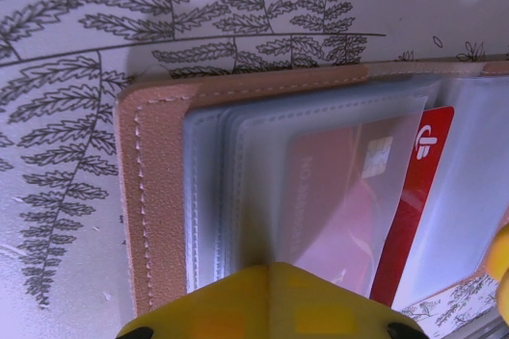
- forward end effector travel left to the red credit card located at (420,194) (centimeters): 3.0
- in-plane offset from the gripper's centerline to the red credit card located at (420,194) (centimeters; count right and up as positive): (4.8, 0.7)
